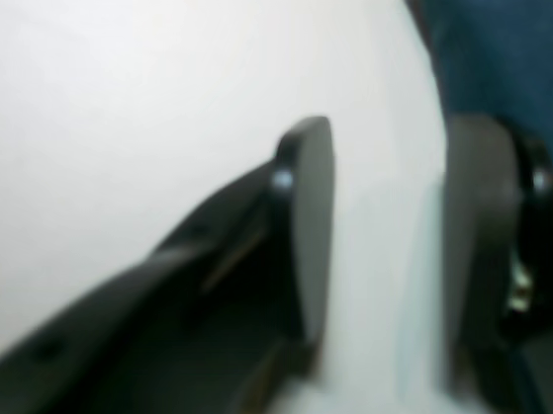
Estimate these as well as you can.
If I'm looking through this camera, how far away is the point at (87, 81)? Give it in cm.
12.5 centimetres
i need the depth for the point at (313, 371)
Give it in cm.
11.7 centimetres
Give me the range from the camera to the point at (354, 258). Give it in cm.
12.1 centimetres
